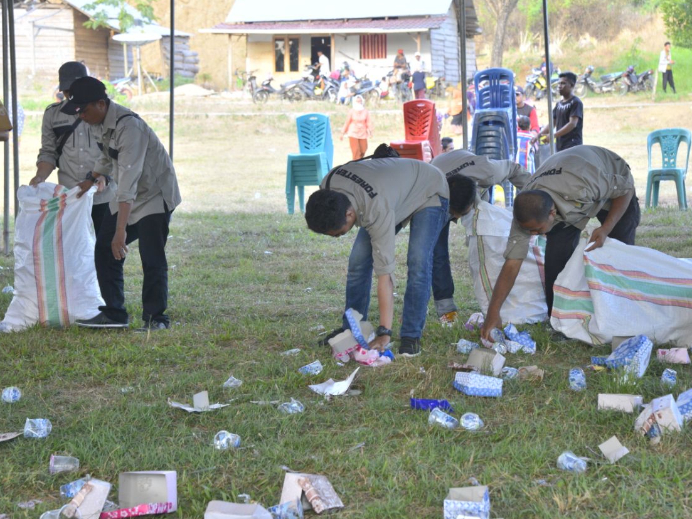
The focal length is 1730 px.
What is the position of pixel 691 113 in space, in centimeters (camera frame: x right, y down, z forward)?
(845, -358, 4232)

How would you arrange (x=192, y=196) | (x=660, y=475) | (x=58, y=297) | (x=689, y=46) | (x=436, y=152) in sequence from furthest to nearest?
(x=689, y=46), (x=192, y=196), (x=436, y=152), (x=58, y=297), (x=660, y=475)

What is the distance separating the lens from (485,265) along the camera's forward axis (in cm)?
1018

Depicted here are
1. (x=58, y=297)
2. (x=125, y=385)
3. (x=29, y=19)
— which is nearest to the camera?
(x=125, y=385)

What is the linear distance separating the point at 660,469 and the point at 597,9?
6804cm

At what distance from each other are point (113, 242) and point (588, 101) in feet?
131

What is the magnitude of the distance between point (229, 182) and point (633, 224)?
22.0 metres

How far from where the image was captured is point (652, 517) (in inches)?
207

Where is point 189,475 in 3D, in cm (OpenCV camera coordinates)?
(-55, 75, 605)

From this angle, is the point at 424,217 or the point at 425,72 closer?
the point at 424,217

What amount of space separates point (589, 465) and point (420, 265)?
9.68 ft

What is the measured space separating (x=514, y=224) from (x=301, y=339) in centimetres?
161

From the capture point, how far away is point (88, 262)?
33.5 feet

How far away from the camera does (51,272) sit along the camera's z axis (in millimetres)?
10121

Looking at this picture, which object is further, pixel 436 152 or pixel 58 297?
pixel 436 152

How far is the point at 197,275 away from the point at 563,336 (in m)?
5.32

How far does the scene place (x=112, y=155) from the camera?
979 cm

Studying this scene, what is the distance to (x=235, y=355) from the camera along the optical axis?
363 inches

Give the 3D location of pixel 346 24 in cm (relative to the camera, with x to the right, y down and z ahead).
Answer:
(2, -822, 6052)

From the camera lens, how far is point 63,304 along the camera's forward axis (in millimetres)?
10190

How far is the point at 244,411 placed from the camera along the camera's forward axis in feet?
24.0

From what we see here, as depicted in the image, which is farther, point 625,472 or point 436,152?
point 436,152

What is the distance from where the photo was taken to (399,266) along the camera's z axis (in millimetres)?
14566
